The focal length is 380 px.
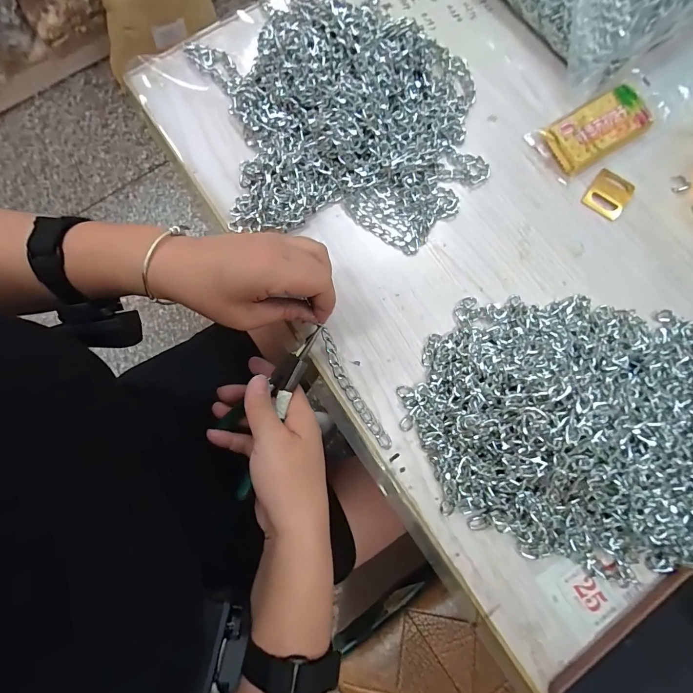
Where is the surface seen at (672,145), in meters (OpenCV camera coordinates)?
(0.334, -0.206, 0.385)

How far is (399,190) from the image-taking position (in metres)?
0.37

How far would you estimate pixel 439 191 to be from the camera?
0.37 m

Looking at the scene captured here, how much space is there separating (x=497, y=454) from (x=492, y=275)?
0.544 feet

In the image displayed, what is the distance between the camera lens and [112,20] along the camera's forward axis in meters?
1.14

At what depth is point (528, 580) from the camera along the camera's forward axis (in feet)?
1.03

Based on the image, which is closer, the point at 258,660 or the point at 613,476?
the point at 258,660

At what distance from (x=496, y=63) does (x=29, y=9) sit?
5.014 ft

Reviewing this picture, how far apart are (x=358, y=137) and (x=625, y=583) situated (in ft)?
1.49

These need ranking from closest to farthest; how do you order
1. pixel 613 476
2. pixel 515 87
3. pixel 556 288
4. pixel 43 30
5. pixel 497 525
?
pixel 613 476 → pixel 497 525 → pixel 556 288 → pixel 515 87 → pixel 43 30

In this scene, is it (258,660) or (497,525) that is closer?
(258,660)

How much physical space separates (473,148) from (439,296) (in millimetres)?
161

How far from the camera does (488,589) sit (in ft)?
1.02

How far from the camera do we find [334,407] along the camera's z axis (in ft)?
1.12

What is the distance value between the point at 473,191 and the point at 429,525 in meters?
0.32

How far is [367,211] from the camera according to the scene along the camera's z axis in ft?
1.22

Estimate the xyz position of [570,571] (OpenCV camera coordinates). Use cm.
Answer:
(18.7, 18.8, 31.4)

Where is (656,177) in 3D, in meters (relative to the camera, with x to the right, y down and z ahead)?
(0.315, -0.172, 0.382)

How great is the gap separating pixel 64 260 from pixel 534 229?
414 mm

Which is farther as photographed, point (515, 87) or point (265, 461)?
point (515, 87)

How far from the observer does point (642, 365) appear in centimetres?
31.6

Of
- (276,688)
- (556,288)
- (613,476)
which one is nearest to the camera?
(276,688)

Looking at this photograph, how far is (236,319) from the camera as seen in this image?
0.29 meters
